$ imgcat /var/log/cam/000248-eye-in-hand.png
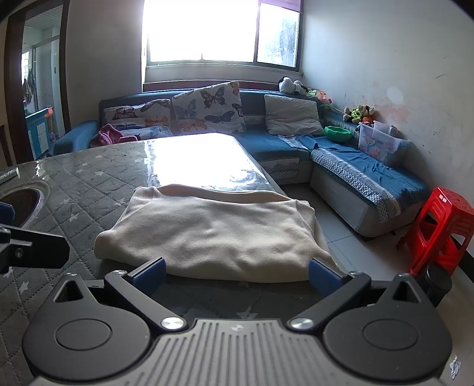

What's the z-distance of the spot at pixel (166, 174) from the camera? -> approximately 16.7 inches
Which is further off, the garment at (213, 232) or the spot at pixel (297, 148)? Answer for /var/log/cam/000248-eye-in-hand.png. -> the spot at pixel (297, 148)
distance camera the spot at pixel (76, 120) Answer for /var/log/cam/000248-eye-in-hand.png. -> approximately 62.4 inches
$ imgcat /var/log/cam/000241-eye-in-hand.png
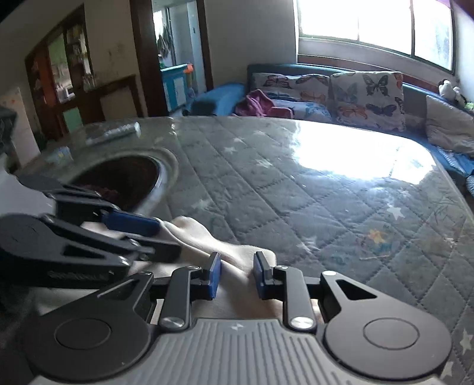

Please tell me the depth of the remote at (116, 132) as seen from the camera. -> approximately 19.7 inches
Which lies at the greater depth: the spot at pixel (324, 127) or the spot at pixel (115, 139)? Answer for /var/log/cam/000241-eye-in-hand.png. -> the spot at pixel (115, 139)
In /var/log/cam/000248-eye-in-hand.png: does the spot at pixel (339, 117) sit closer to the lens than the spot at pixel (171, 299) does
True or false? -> false
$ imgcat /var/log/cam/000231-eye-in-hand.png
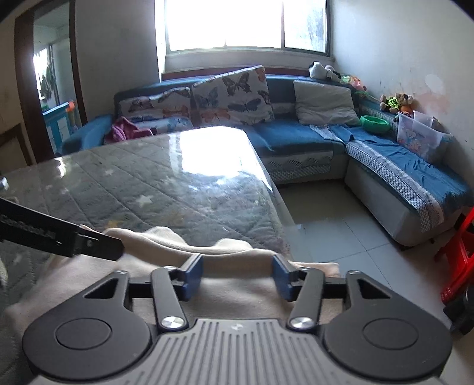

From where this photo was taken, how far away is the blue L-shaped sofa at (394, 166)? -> approximately 40.6 inches
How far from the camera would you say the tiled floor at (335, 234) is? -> approximately 44.8 inches
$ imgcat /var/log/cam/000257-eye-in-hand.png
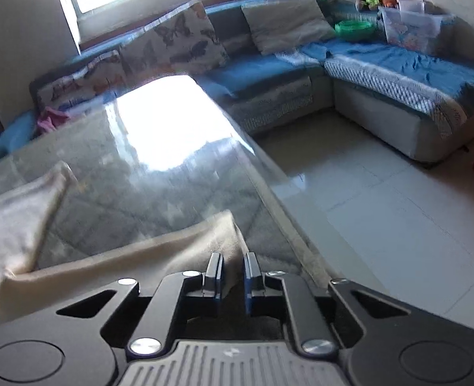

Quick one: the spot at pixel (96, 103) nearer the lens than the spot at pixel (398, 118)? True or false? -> false
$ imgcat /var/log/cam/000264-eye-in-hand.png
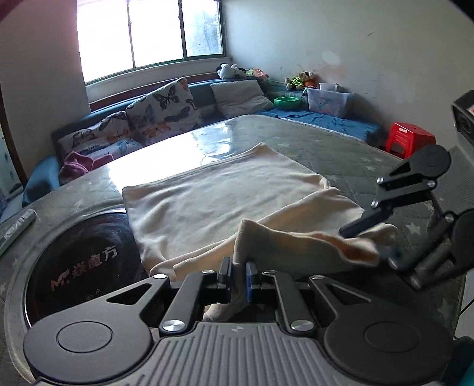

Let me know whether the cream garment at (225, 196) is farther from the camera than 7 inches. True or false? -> true
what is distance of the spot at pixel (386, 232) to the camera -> approximately 7.9 inches
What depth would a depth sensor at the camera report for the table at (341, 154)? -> approximately 16.4 inches
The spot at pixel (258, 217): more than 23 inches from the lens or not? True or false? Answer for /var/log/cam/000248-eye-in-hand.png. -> false
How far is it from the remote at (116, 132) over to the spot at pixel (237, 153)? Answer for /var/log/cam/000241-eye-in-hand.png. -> approximately 14.6 inches
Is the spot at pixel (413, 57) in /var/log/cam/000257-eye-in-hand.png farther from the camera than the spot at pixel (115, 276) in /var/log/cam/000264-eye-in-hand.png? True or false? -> true
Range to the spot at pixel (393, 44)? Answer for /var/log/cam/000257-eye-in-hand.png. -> approximately 57.5 inches
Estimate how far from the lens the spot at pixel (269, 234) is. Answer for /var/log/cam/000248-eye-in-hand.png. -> approximately 10.2 inches
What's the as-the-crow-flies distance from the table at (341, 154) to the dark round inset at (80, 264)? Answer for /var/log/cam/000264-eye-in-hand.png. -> approximately 19.7 inches
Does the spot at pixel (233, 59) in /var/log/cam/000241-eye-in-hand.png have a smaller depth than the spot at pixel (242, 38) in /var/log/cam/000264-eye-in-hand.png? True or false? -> true
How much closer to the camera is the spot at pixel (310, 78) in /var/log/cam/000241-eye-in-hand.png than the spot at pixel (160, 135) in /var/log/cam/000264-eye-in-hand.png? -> 9.3 inches
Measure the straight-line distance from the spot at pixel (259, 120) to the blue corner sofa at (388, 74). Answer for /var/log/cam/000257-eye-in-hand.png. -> approximately 28.4 inches
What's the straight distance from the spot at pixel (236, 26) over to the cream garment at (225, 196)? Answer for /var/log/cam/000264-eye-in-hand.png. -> approximately 126.9 inches
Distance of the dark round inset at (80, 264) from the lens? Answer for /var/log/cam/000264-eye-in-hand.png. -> approximately 9.0 inches
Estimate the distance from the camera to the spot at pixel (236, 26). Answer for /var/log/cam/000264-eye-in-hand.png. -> approximately 90.6 inches
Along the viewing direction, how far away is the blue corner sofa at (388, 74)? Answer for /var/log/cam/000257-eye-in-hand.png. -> approximately 45.5 inches
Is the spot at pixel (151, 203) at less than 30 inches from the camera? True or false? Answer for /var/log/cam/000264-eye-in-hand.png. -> true
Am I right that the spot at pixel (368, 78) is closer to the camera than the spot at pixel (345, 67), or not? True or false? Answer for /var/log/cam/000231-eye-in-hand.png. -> true
